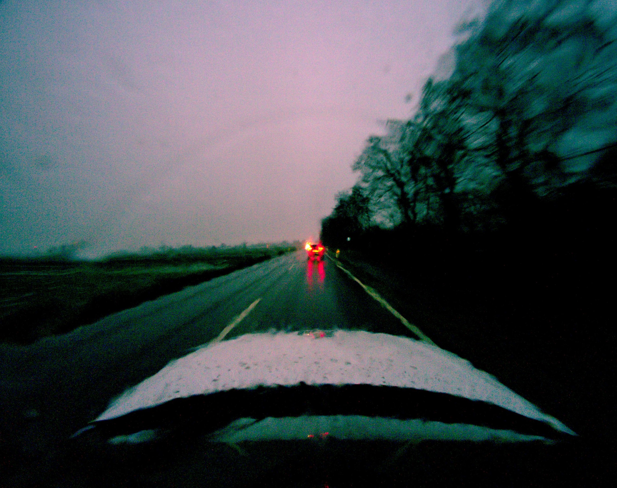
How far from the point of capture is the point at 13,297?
17.1 m

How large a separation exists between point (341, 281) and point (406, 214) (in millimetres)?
16546

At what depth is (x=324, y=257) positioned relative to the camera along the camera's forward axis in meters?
23.5

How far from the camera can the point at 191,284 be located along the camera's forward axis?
11260 mm

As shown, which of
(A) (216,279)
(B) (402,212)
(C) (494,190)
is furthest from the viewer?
(B) (402,212)

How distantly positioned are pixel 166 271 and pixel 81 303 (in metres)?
20.1

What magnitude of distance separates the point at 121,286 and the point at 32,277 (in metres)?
28.1

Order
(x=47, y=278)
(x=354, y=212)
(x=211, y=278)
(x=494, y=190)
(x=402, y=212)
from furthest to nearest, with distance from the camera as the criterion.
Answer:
1. (x=354, y=212)
2. (x=47, y=278)
3. (x=402, y=212)
4. (x=211, y=278)
5. (x=494, y=190)

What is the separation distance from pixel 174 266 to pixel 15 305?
24.4 m

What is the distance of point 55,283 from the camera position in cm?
2525

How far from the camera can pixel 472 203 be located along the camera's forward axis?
7.87 metres

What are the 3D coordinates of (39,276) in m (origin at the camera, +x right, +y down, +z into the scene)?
(-39.98, 4.89, 33.74)

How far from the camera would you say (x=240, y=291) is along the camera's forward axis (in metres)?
7.95

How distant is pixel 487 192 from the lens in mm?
7506

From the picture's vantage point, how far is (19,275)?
36.5 meters

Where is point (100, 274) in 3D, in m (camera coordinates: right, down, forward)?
(-29.52, 4.39, 32.07)

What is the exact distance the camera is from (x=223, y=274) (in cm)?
1413

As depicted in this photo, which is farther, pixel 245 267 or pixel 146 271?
pixel 146 271

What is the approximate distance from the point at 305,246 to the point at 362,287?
1557cm

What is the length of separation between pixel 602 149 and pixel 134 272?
42895 mm

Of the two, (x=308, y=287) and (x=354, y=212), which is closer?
(x=308, y=287)

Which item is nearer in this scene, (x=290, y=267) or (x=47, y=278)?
(x=290, y=267)

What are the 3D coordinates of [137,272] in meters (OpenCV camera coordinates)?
(-25.21, 4.22, 33.14)
